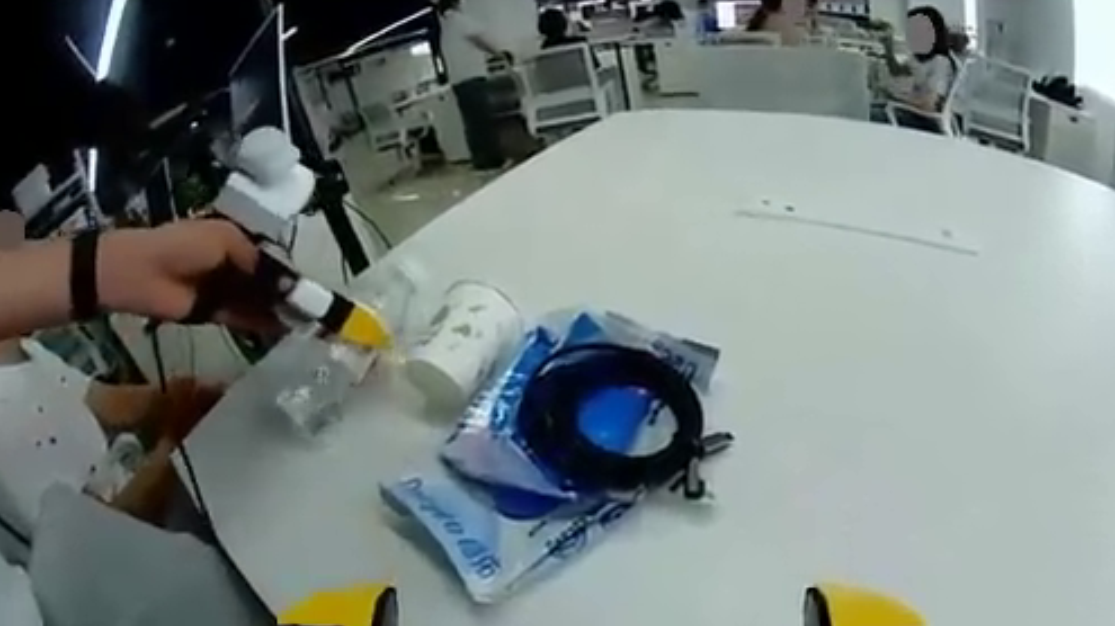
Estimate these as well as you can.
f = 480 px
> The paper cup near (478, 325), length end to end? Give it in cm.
about 9.2cm
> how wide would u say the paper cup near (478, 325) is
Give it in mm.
about 54mm
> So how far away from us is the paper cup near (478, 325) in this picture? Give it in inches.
about 13.2in
